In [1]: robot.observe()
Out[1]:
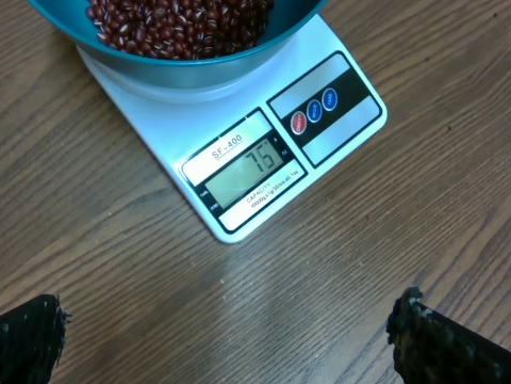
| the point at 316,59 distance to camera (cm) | 24.2 |
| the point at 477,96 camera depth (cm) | 28.5 |
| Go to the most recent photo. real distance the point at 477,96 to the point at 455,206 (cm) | 9.2 |
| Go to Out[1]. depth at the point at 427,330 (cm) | 8.4 |
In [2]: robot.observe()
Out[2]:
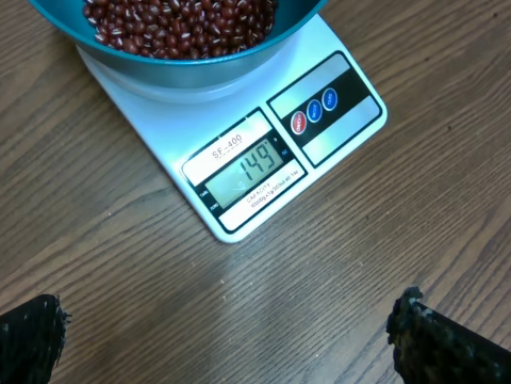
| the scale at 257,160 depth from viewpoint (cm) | 22.8 |
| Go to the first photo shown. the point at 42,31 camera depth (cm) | 23.5 |
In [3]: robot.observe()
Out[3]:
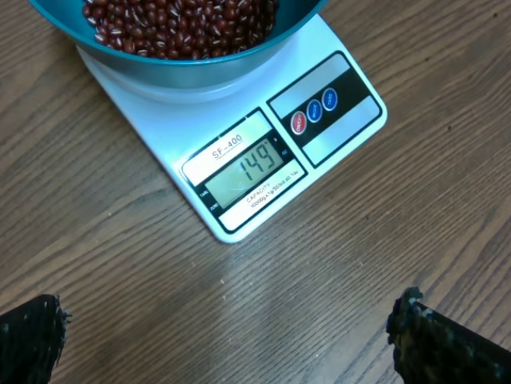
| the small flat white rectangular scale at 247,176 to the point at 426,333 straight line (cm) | 15.5 |
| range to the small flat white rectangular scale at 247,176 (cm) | 22.6 |
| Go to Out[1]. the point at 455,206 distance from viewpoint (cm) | 26.7 |
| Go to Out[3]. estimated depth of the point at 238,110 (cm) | 22.7 |
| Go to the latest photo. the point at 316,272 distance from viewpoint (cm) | 24.1 |
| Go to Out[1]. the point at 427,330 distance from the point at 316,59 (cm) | 20.1 |
